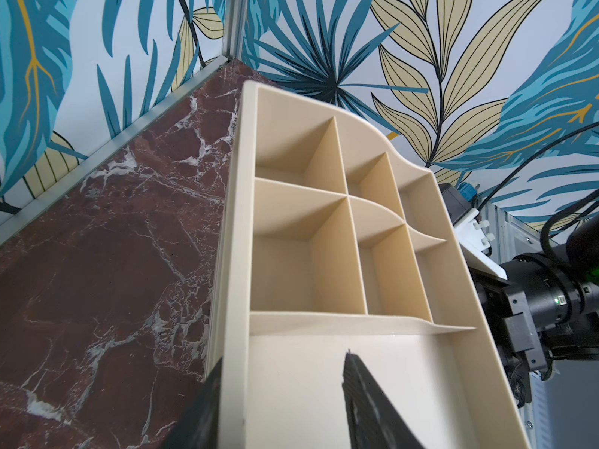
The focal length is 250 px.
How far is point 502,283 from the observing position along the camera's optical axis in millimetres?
215

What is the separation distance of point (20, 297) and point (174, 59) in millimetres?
433

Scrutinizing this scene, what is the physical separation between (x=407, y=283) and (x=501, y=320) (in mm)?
98

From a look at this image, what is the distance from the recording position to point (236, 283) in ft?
0.296

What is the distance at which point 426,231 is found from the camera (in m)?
0.221

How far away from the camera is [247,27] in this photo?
23.01 inches

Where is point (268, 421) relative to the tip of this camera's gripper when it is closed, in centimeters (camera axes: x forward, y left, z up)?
(3.0, 1.1, -4.2)

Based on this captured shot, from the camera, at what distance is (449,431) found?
0.167 meters

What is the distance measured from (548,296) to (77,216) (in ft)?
1.738

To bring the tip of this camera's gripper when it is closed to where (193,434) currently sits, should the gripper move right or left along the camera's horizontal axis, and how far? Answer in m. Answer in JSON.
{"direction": "left", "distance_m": 0.021}

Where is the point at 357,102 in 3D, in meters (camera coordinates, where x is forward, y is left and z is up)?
(0.615, -0.138, 0.277)

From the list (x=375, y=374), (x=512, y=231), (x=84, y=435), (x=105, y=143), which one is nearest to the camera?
(x=375, y=374)

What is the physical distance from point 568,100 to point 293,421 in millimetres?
663

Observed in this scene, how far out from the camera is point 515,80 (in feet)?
1.555

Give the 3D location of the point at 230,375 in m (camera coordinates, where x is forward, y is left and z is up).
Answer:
(0.077, 0.022, -0.044)

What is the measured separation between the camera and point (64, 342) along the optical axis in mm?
272

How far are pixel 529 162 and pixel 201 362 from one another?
708mm

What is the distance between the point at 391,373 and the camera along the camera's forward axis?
6.50 inches

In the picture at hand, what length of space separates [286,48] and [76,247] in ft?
1.834

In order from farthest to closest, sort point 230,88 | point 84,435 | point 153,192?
1. point 230,88
2. point 153,192
3. point 84,435

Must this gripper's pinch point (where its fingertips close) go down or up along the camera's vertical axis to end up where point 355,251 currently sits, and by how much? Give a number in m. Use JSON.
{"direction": "up", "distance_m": 0.036}

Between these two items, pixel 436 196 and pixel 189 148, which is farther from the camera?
pixel 189 148

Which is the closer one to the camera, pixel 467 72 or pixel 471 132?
pixel 467 72

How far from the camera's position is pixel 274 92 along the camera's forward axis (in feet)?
0.522

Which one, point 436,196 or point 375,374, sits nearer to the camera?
point 375,374

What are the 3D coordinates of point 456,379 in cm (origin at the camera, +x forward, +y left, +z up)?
(18.4, -11.1, -10.3)

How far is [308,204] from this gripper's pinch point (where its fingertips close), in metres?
0.085
